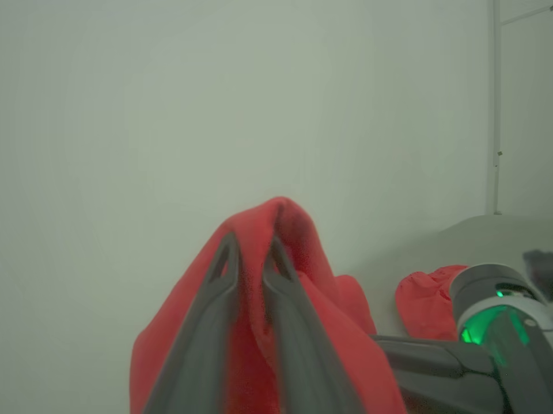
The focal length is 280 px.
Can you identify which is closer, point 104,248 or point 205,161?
point 104,248

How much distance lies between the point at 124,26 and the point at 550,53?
1502 mm

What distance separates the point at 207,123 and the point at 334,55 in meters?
0.453

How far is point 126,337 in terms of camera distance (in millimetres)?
585

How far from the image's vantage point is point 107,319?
557mm

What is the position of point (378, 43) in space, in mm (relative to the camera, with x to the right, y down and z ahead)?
(327, -525, 933)

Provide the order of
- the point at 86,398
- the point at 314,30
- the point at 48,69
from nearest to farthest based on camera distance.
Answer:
the point at 48,69 → the point at 86,398 → the point at 314,30

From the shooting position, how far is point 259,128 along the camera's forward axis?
2.388ft

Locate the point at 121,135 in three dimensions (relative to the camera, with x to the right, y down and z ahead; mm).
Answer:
(-308, -143, 541)

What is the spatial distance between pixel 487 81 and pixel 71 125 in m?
1.722

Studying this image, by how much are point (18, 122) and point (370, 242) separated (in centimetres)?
104.2

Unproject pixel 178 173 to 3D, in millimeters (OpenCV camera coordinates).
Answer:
(-219, -76, 619)

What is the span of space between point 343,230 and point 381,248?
229mm

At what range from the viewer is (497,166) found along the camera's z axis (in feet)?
4.490

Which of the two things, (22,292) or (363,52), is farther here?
(363,52)

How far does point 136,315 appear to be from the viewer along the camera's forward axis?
23.40 inches

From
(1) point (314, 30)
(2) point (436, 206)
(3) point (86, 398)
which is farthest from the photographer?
(2) point (436, 206)

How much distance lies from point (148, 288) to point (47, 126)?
0.378m

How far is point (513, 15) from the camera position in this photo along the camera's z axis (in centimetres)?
119.4

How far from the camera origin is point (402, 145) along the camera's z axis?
3.599ft

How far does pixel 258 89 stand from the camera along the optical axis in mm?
709

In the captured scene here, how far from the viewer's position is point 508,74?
4.156 feet

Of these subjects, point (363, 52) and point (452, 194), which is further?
point (452, 194)
